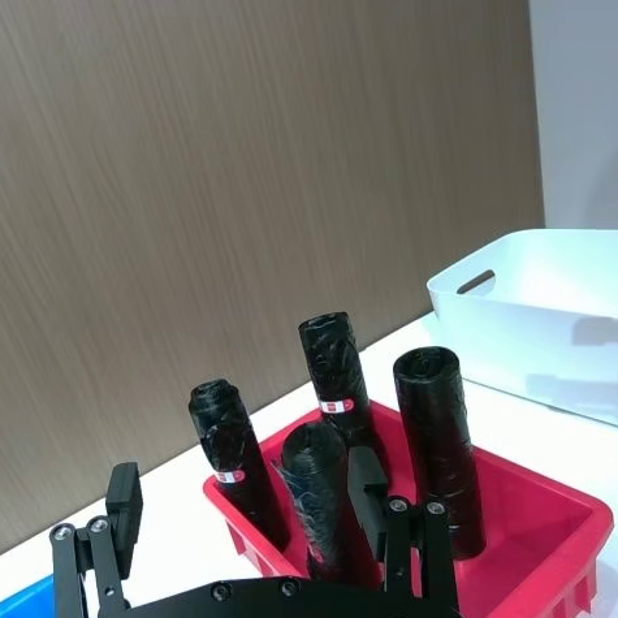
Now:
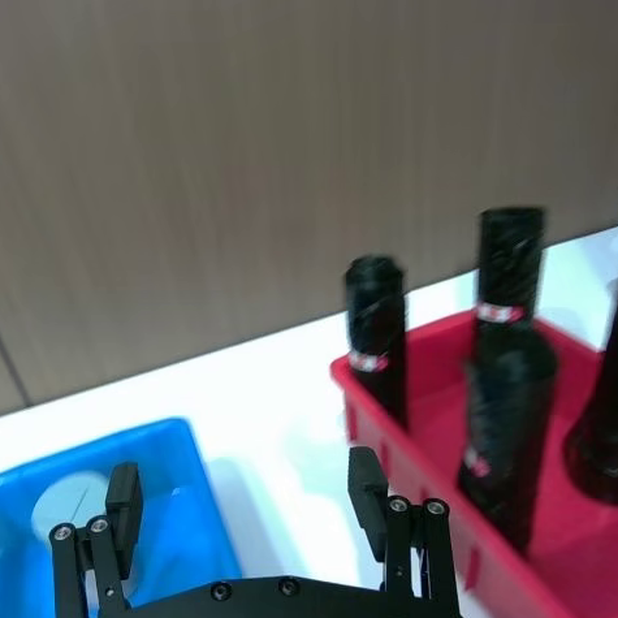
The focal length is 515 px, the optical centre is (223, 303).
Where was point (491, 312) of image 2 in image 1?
[328, 408]
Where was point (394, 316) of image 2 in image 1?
[239, 429]
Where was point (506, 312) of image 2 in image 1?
[340, 405]
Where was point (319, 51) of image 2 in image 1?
[151, 213]
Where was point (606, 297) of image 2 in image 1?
hidden
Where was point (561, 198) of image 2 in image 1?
[394, 288]
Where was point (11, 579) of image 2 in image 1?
out of view
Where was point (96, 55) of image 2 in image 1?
out of view
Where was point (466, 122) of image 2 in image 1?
[293, 244]
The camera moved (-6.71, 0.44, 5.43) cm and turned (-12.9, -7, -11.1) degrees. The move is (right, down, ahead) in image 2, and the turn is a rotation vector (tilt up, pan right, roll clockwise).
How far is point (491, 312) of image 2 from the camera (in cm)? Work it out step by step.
In image 1: (328, 408)
Lens distortion: small
Without the rotation = (328, 408) rotated by (12.9, 7, 11.1) degrees = (380, 317)
Parallax in x = 380 - 491 = -111 px
Pixels from centre = 380 - 223 = 157 px
Depth = (focal length * move right - pixels from centre * move ahead) / parallax = (515 * (-6.71) - 157 * 5.43) / (-111) = (-3455.65 - 852.51) / (-111) = -4308.16 / (-111) = 38.8 cm
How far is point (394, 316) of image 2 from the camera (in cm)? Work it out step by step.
In image 1: (239, 429)
Lens distortion: small
Without the rotation = (239, 429) rotated by (12.9, 7, 11.1) degrees = (288, 318)
Parallax in x = 288 - 394 = -106 px
Pixels from centre = 288 - 223 = 65 px
Depth = (focal length * move right - pixels from centre * move ahead) / parallax = (515 * (-6.71) - 65 * 5.43) / (-106) = (-3455.65 - 352.95) / (-106) = -3808.6 / (-106) = 35.9 cm
